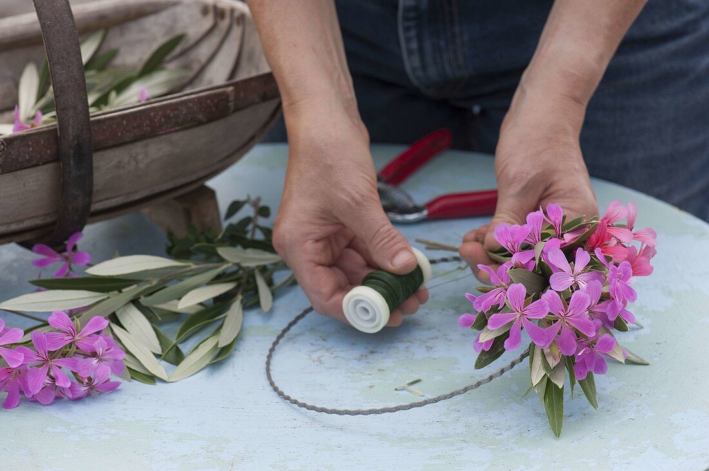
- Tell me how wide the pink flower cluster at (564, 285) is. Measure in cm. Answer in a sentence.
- The real width of the pink flower cluster at (564, 285) is roughly 12.2 cm.
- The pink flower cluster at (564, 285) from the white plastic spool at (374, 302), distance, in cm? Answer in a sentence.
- The Euclidean distance from the pink flower cluster at (564, 285) to the white plastic spool at (374, 302) measures 12.7 cm.
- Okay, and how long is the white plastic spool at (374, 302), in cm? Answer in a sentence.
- In the real world, the longest dimension of the white plastic spool at (374, 302) is about 6.4 cm.
